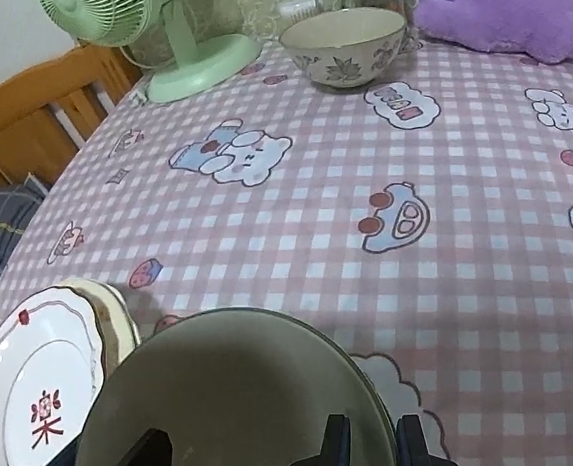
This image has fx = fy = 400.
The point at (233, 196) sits thirty-three centimetres from the camera.
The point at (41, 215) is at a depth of forty-five centimetres.
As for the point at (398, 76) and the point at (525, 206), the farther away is the point at (398, 76).
